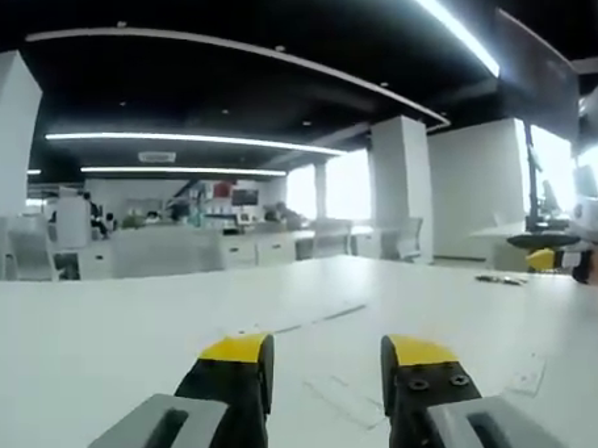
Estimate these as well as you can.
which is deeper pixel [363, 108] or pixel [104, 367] pixel [363, 108]
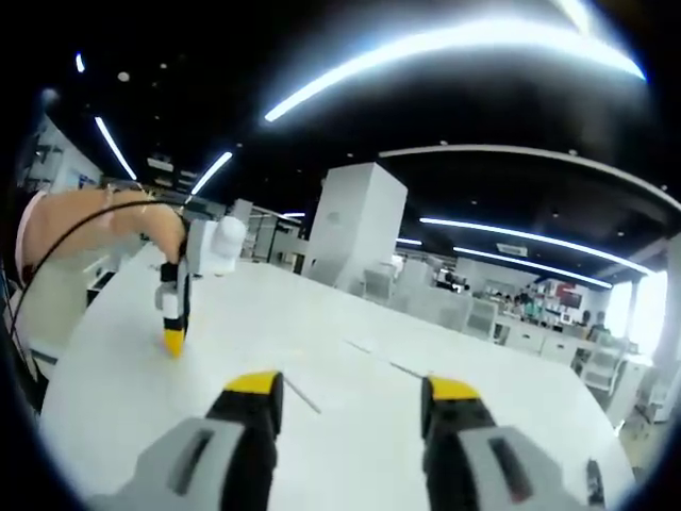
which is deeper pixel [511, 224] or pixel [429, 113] pixel [511, 224]
